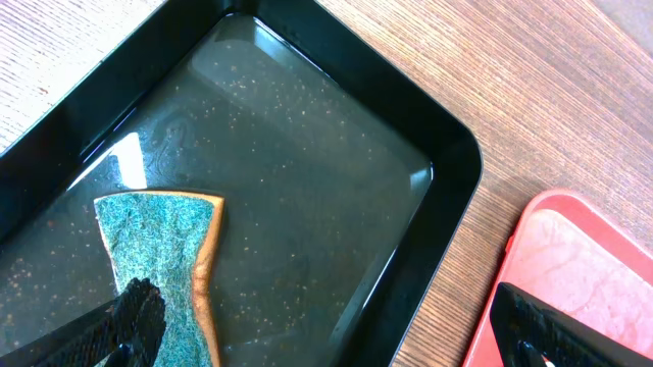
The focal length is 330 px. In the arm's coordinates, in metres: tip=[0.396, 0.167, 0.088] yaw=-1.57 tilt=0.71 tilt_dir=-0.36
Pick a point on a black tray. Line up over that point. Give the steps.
Black tray: pixel (48, 159)
Spot straight below the gripper: (274, 276)
Error right in the image: about -0.106 m
Error up in the image: about 0.052 m
Image right, in the arm's axes = (cos(yaw), sin(yaw)) = (cos(-1.57), sin(-1.57)) = (0.001, -1.000)
Image up, in the arm's axes = (-sin(yaw), cos(yaw)) = (1.000, 0.001)
Move = error right * image right + error up * image up = -0.106 * (0.001, -1.000) + 0.052 * (1.000, 0.001) = (0.052, 0.106) m
Target = tip + move = (0.396, 0.167) + (0.052, 0.106) = (0.448, 0.273) m
Distance to move = sqrt(0.052^2 + 0.106^2) = 0.118 m
Lined up to begin with (within 0.02 m)? 0.118 >= 0.02, so no
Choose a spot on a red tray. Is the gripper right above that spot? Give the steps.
Red tray: pixel (574, 261)
Spot straight below the gripper: (274, 276)
Error right in the image: about 0.234 m
Error up in the image: about 0.008 m
Image right, in the arm's axes = (cos(yaw), sin(yaw)) = (cos(-1.57), sin(-1.57)) = (0.001, -1.000)
Image up, in the arm's axes = (-sin(yaw), cos(yaw)) = (1.000, 0.001)
Move = error right * image right + error up * image up = 0.234 * (0.001, -1.000) + 0.008 * (1.000, 0.001) = (0.008, -0.234) m
Target = tip + move = (0.396, 0.167) + (0.008, -0.234) = (0.404, -0.067) m
Distance to move = sqrt(0.008^2 + (-0.234)^2) = 0.234 m
Lined up (within 0.02 m)? 0.234 >= 0.02, so no
